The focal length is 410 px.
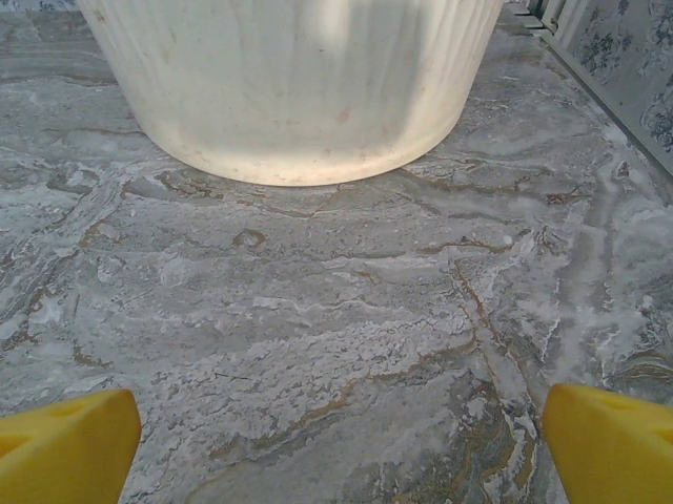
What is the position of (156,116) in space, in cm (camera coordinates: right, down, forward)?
(-8.8, -6.6, 19.7)

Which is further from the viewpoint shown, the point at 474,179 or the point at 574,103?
the point at 574,103

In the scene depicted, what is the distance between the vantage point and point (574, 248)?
19.6 centimetres

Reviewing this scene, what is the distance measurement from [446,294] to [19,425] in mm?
148

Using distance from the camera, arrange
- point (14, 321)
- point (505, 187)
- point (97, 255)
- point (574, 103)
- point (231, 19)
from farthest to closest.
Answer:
point (574, 103), point (505, 187), point (97, 255), point (14, 321), point (231, 19)

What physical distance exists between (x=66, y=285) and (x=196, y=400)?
0.267 ft

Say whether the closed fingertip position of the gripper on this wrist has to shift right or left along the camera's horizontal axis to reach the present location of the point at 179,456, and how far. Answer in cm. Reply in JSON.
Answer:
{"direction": "left", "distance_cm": 5.4}

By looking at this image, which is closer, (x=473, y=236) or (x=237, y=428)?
(x=237, y=428)

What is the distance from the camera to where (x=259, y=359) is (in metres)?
0.157

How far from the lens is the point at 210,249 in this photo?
189mm

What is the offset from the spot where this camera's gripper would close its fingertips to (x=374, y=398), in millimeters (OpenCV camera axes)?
(12, 18, 56)

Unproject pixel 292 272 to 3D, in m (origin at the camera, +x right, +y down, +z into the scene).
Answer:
(-0.020, 0.009, 0.182)

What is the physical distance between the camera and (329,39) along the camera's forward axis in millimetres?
141

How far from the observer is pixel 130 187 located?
0.696 feet

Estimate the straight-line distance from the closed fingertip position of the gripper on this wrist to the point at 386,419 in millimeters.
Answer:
59

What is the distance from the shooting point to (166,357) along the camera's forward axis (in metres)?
0.156

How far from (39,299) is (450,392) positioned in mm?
170

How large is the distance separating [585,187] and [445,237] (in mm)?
92

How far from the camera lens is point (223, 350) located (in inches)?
6.25

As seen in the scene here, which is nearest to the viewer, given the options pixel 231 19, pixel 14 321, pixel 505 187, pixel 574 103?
pixel 231 19

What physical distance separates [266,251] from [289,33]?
91 mm

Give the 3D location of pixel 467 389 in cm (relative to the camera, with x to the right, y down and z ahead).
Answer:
(4.8, 5.1, 15.2)

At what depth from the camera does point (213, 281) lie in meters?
0.178

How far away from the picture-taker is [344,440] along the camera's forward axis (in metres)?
0.140

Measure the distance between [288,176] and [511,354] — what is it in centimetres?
12.8

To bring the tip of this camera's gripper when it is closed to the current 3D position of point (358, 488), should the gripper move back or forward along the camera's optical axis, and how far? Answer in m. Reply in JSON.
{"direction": "forward", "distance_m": 0.038}

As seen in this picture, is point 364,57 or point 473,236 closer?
point 364,57
